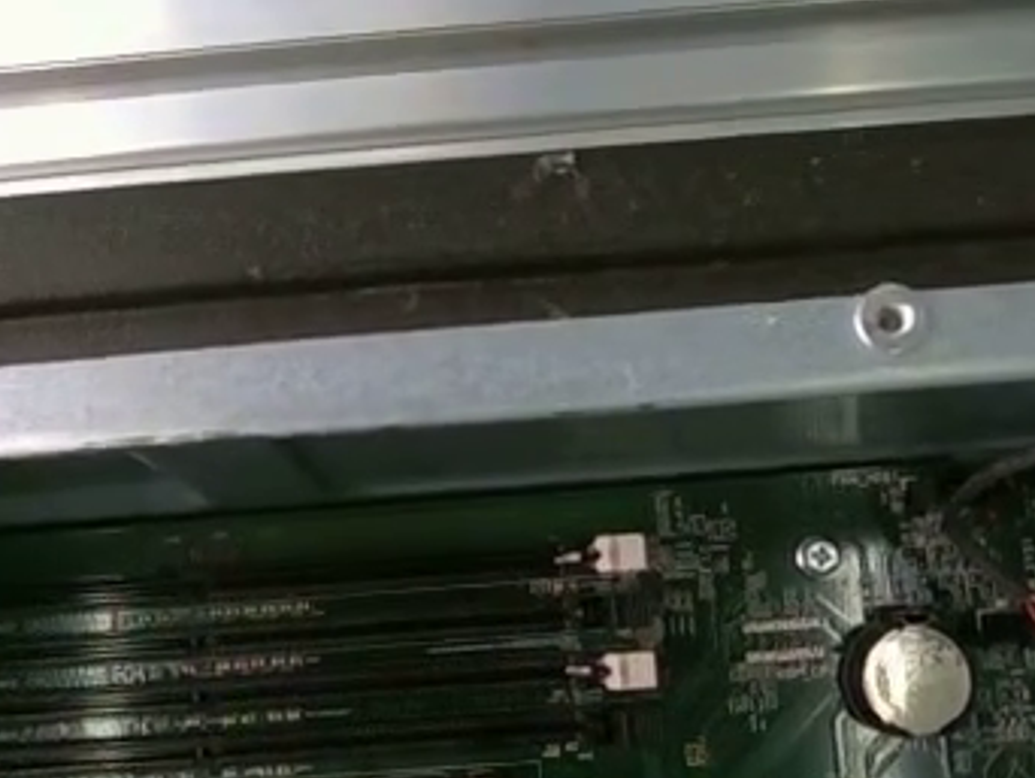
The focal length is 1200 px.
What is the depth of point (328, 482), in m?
0.200
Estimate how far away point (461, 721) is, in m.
0.226
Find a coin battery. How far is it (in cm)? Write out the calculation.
Position in the image: (909, 679)
Edges: (842, 679), (972, 679)
Size in the image = 972 - 842 = 130 px
True size ≈ 2.3 cm
Depth = focal length · true size / size in the image = 1200 · 2.3 / 130 = 21.2 cm
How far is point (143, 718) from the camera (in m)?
0.229
